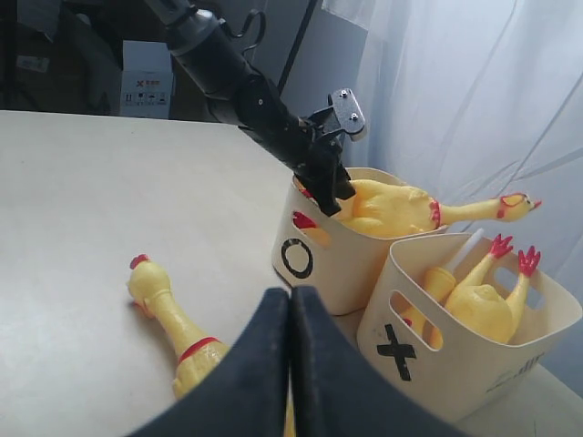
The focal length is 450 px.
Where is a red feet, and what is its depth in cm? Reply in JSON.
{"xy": [526, 261], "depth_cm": 63.1}
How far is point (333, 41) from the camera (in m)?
1.29
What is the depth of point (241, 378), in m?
0.07
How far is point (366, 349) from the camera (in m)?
0.56
